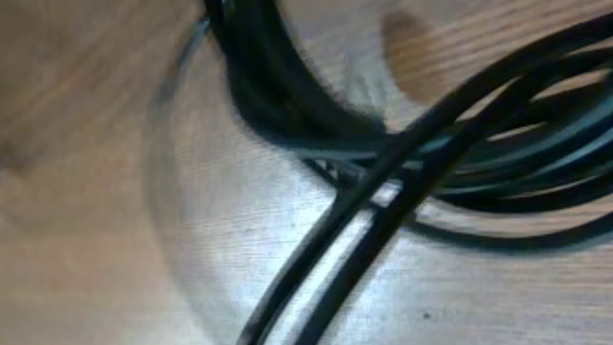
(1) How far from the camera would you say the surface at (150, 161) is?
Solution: 9.4 inches
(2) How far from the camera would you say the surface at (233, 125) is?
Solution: 7.9 inches
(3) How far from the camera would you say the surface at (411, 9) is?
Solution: 5.8 inches
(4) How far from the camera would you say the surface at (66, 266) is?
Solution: 14.0 inches
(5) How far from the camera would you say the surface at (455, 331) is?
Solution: 7.9 inches
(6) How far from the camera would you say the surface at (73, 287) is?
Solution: 14.5 inches
